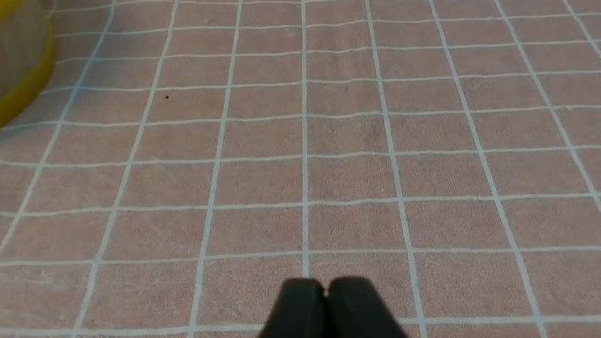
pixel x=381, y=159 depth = 40.7 cm
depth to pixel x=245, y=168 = 40.6 cm
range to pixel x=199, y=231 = 36.7 cm
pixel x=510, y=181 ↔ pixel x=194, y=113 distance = 18.6 cm
